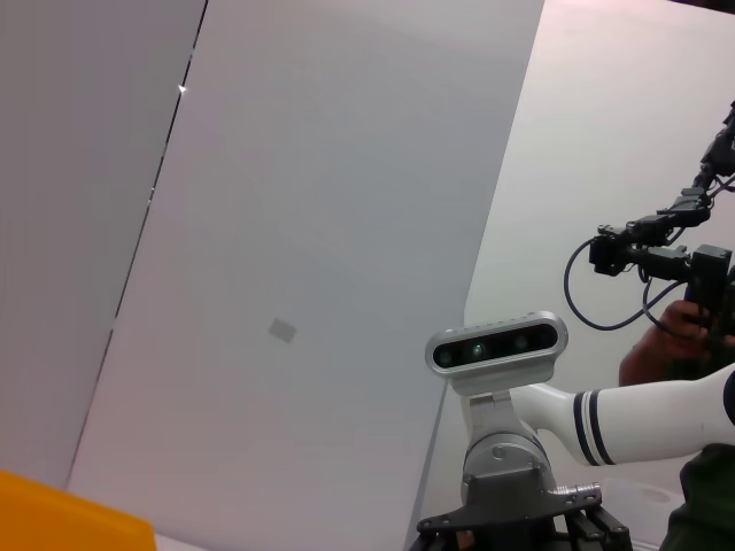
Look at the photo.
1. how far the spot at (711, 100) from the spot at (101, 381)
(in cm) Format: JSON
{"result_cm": 133.7}
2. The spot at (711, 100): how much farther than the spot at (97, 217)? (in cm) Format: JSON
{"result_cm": 74.9}
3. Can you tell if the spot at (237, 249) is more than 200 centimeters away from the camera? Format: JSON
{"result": false}
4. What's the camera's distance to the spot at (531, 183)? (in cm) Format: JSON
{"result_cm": 151.2}
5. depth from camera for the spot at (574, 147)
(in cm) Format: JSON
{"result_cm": 151.1}
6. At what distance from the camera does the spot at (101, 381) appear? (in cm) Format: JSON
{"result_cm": 86.5}
